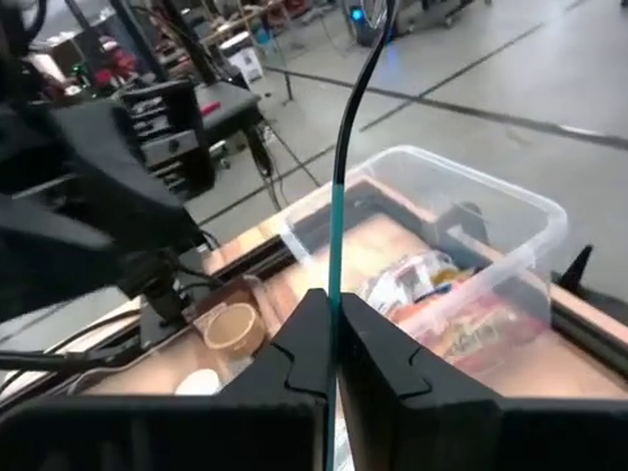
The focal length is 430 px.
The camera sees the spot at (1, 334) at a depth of 2.88 m.
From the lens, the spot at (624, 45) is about 2.63 m away.
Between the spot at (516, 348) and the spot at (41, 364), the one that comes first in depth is the spot at (516, 348).
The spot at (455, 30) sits 4.13 m from the camera.
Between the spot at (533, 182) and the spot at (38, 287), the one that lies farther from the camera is the spot at (533, 182).
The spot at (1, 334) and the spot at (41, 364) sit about 2.96 m from each other.
